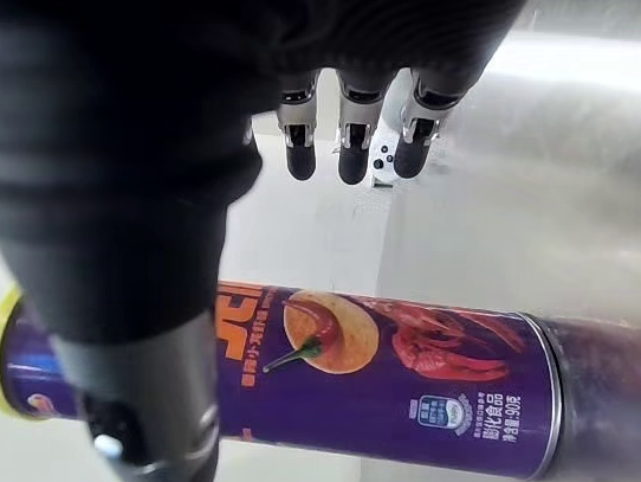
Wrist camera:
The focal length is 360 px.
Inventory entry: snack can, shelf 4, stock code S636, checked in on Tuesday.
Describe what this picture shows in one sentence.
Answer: A robot hand with black and silver fingers is held above a purple snack can with a chili pepper and crayfish printed on it, lying on a pale, shiny surface.
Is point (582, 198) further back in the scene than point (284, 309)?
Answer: Yes
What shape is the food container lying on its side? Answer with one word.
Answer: Cylinder
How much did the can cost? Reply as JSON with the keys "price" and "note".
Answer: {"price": null, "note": "The photo can't show what the can cost."}
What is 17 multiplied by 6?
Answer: 17 multiplied by 6 is 102.
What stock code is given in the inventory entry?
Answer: The stock code is S636.
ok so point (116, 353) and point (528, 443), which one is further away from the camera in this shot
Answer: Farther: point (528, 443)
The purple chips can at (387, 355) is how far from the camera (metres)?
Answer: About 0.142 meters from the camera.
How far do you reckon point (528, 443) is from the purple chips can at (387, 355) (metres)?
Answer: About 0.064 meters, straight-line.
